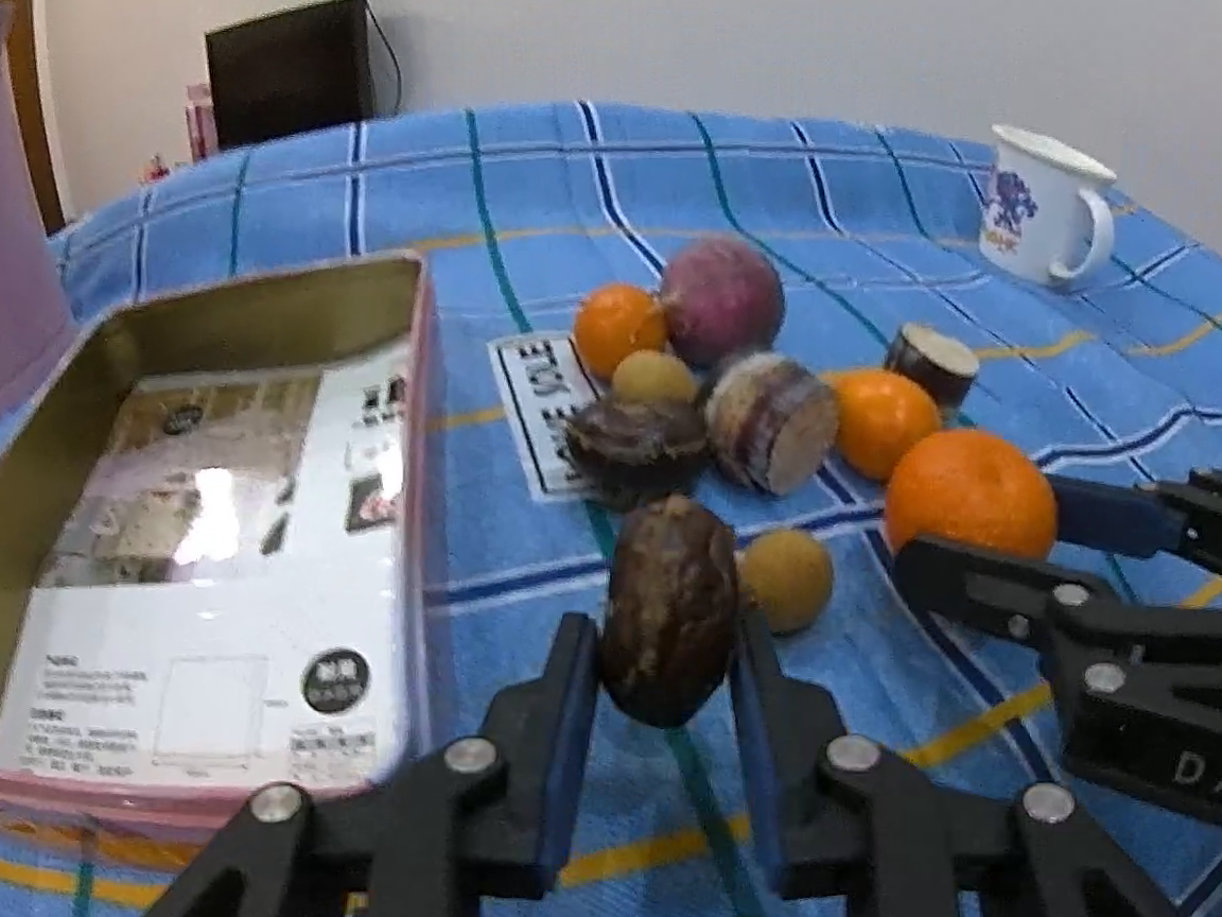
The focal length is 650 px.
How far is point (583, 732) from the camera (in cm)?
9.7
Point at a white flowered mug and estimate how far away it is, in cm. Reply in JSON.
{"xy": [1049, 229], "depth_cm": 36.5}
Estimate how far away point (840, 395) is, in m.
0.209
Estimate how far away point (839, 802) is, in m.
0.072
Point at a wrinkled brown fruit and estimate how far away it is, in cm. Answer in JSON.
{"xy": [666, 651], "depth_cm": 9.8}
